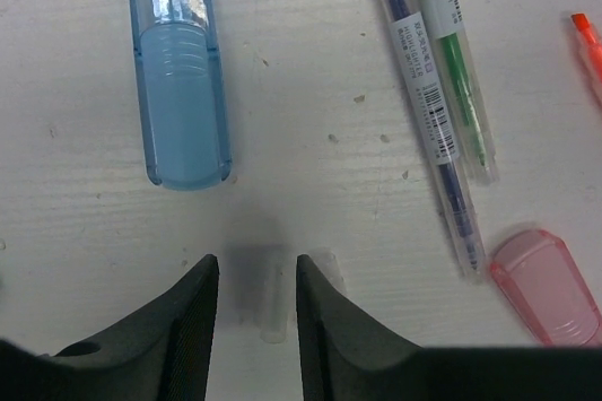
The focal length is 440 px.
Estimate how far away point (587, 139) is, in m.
0.15
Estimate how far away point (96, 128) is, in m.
0.14
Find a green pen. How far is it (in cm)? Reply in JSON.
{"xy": [459, 66], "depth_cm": 14.0}
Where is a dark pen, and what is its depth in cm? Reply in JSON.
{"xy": [429, 101], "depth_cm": 14.2}
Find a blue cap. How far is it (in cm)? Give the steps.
Location: (179, 77)
Endpoints: (135, 68), (219, 58)
Span in pixels = √((219 - 135)² + (68 - 58)²) = 85 px
True span ≈ 2.5 cm
Depth = focal length · true span / span in pixels = 440 · 2.5 / 85 = 12.9 cm
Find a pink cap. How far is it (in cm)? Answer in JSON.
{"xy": [549, 287], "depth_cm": 16.3}
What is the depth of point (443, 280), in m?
0.17
